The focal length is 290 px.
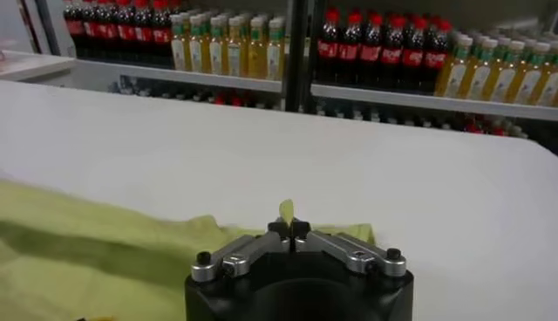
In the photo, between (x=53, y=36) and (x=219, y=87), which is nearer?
(x=219, y=87)

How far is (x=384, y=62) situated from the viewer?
97.4 cm

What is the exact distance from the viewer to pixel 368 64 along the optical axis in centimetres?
98.9

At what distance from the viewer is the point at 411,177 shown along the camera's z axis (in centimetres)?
39.9

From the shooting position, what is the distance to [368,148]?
1.536ft

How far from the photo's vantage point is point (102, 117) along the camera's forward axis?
51.1cm

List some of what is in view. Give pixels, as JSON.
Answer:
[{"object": "shirt", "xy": [287, 211]}]

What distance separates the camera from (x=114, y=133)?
45.8cm

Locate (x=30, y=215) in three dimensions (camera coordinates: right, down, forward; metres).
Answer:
(-0.246, 0.050, 0.280)

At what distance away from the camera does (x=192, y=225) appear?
0.945 ft

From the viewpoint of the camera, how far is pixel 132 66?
3.603 feet

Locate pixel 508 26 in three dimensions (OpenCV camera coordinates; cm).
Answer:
(89.5, -54.1, 113.2)

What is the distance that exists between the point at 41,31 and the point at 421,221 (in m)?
2.27

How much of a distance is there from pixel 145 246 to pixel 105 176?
0.497 feet

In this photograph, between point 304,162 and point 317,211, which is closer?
point 317,211

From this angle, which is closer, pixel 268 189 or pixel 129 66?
pixel 268 189

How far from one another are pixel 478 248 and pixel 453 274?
0.06 meters

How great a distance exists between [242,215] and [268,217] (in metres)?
0.03
